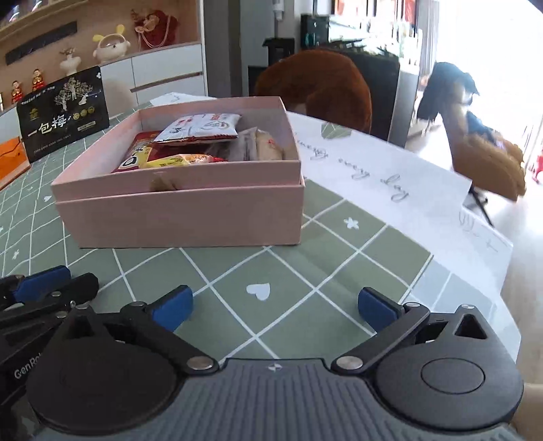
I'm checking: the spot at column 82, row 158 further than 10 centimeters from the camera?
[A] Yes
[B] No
[A] Yes
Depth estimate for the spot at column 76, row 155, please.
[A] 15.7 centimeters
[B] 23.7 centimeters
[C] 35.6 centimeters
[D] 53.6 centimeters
[C] 35.6 centimeters
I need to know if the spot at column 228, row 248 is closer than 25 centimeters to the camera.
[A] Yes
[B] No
[A] Yes
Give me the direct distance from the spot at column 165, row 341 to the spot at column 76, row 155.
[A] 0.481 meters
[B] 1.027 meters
[A] 0.481 meters
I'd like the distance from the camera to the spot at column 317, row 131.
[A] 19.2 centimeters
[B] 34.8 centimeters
[B] 34.8 centimeters
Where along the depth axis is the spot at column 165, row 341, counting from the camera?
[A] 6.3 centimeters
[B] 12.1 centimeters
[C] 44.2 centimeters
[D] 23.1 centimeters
[A] 6.3 centimeters
